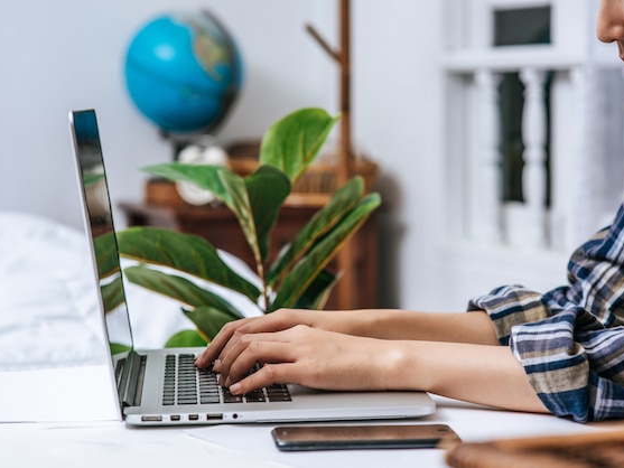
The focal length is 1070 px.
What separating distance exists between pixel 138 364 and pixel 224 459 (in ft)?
0.89

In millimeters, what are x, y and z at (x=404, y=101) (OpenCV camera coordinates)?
(265, -379, 3059)

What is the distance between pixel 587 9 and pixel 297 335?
162cm

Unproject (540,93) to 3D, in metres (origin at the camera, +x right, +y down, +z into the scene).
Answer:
(0.56, -0.35, 2.64)

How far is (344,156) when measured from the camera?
2.53 meters

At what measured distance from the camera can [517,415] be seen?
888mm

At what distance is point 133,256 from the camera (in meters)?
1.22

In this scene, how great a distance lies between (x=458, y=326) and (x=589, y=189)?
4.59 ft

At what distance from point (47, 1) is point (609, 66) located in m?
1.55

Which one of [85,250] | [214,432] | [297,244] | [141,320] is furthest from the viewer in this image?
[85,250]

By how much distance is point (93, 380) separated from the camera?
1050 mm

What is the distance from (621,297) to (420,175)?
199 cm

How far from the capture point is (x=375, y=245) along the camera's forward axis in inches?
119

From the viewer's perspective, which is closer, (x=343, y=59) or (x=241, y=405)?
(x=241, y=405)

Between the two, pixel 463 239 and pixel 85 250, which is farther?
pixel 463 239

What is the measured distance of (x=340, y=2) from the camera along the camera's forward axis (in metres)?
2.49

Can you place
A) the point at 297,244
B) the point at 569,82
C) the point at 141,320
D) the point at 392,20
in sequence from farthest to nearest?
1. the point at 392,20
2. the point at 569,82
3. the point at 141,320
4. the point at 297,244

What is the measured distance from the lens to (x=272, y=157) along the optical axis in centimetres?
134

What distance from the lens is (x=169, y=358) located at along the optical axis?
1.05 m

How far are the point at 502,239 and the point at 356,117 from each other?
680 mm

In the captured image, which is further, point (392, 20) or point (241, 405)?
point (392, 20)

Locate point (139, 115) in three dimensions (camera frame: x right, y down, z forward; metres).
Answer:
(-0.51, -0.35, 3.16)

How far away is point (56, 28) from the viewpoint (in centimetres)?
301
